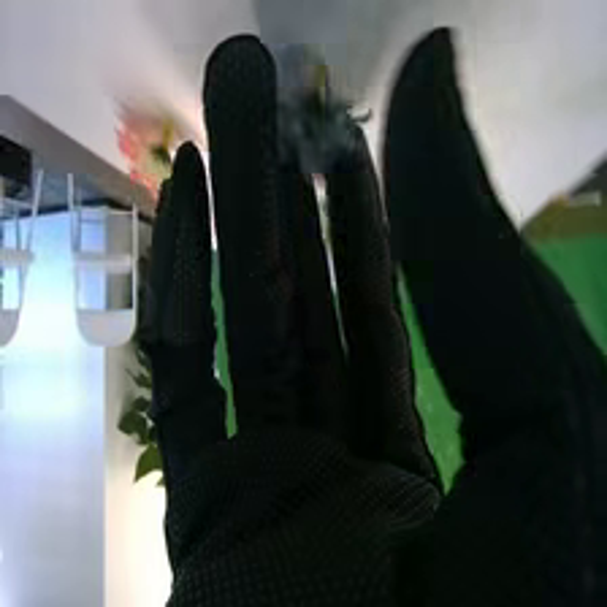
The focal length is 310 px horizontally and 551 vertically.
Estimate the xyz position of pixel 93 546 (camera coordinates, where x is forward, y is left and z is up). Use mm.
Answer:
(2530, 1776, -1149)

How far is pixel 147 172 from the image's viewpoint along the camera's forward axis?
0.480 ft

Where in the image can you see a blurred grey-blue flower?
[321,123]

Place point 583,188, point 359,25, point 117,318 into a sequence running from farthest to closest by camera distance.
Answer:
1. point 117,318
2. point 583,188
3. point 359,25

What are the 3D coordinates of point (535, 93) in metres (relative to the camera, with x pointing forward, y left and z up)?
(0.142, -0.107, 0.055)

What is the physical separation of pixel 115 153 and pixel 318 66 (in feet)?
0.385

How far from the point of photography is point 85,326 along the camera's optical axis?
2480 millimetres

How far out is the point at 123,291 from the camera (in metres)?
2.639

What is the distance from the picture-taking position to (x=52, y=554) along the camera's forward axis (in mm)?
2539

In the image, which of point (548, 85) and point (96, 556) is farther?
point (96, 556)

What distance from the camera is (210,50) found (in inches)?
4.57

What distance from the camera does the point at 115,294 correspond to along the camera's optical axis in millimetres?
2577

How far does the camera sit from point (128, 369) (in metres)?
2.829

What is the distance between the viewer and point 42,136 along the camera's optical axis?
150 mm

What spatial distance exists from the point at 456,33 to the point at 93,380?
10.320ft

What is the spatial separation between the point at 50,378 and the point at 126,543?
1.040m

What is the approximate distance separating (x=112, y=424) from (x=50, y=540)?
704 millimetres

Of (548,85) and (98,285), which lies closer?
(548,85)
